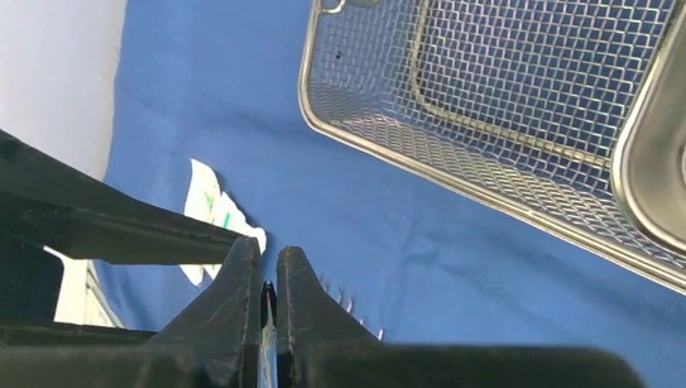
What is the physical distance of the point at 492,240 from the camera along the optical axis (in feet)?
1.014

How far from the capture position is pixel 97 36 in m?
0.762

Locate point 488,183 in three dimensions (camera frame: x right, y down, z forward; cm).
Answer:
(6.1, -0.4, 24.2)

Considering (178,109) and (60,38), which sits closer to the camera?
(178,109)

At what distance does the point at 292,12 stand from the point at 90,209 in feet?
1.035

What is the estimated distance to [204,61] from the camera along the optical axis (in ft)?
1.777

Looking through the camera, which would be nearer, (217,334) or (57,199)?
(217,334)

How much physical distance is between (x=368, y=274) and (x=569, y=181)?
15.3 centimetres

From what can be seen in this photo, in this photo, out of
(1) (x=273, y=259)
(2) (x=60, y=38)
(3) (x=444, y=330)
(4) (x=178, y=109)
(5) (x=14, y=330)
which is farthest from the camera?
(2) (x=60, y=38)

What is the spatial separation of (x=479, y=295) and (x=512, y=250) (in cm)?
3.3

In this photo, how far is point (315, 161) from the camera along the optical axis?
418 mm

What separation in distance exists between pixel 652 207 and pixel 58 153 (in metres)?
0.798

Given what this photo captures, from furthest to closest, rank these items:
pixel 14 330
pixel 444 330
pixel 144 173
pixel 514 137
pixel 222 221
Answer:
pixel 144 173, pixel 222 221, pixel 444 330, pixel 514 137, pixel 14 330

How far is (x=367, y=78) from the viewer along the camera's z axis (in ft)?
1.116

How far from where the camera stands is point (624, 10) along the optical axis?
25.5 cm

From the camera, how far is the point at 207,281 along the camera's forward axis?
1.831ft

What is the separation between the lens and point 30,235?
166mm

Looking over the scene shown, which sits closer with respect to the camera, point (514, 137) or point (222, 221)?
point (514, 137)

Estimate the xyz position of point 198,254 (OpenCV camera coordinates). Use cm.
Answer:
(-4.8, 2.0, 17.9)

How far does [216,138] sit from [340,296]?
0.708 ft

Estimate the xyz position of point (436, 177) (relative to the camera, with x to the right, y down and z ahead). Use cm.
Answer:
(4.1, -0.7, 25.2)

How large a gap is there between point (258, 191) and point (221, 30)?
16.4cm

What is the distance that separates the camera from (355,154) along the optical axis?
385 mm
